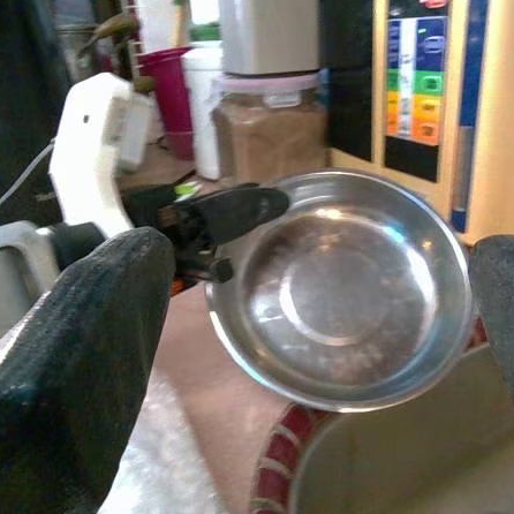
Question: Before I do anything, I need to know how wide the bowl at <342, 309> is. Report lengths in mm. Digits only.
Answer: 147

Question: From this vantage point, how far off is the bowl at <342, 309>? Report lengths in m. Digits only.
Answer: 0.291

